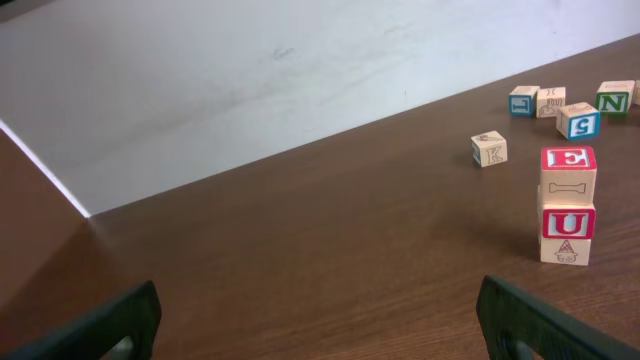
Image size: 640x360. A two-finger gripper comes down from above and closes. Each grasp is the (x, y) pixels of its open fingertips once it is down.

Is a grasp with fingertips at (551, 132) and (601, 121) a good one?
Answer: Yes

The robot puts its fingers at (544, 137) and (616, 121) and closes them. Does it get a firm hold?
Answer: Yes

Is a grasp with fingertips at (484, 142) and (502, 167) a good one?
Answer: Yes

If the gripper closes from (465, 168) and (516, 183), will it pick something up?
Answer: No

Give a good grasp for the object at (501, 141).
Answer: [[467, 161], [510, 149]]

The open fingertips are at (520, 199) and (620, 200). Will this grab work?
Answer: Yes

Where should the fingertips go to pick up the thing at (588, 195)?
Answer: [[522, 193], [613, 192]]

